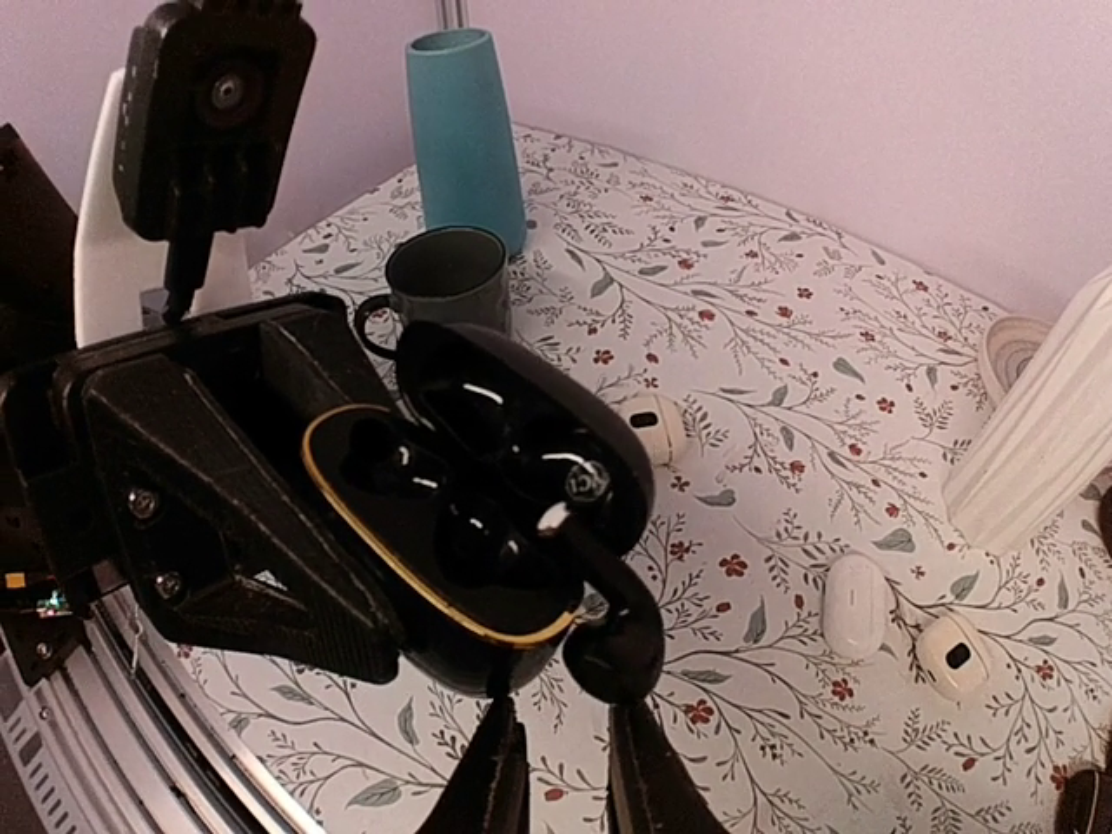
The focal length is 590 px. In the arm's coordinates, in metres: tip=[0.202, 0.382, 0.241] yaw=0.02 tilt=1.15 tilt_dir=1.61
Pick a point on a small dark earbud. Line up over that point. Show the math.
Small dark earbud: at (612, 655)
Spot straight below the gripper: (566, 716)
Gap right in the picture ~ 0.007 m
Gap up in the picture ~ 0.006 m
Picture right, in the arm's axes = (cos(yaw), sin(yaw)) = (cos(0.02), sin(0.02)) = (1.000, 0.020)
Picture up, in the arm's axes = (-sin(yaw), cos(yaw)) = (-0.020, 1.000)
Move = gap right * picture right + gap up * picture up = 0.007 * (1.000, 0.020) + 0.006 * (-0.020, 1.000) = (0.007, 0.006) m
New position = tip + move = (0.202, 0.382) + (0.007, 0.006) = (0.209, 0.388) m
Distance to move = sqrt(0.007**2 + 0.006**2) = 0.009 m
Lined up before the move (within 0.02 m)? 0.009 < 0.02, so yes
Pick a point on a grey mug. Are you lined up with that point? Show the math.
Grey mug: at (445, 277)
Spot straight below the gripper: (566, 716)
Gap right in the picture ~ -0.096 m
Gap up in the picture ~ 0.356 m
Picture right, in the arm's axes = (cos(yaw), sin(yaw)) = (cos(0.02), sin(0.02)) = (1.000, 0.020)
Picture up, in the arm's axes = (-sin(yaw), cos(yaw)) = (-0.020, 1.000)
Move = gap right * picture right + gap up * picture up = -0.096 * (1.000, 0.020) + 0.356 * (-0.020, 1.000) = (-0.103, 0.354) m
New position = tip + move = (0.202, 0.382) + (-0.103, 0.354) = (0.099, 0.736) m
Distance to move = sqrt((-0.103)**2 + 0.354**2) = 0.369 m
Lined up (within 0.02 m)? 0.369 >= 0.02, so no
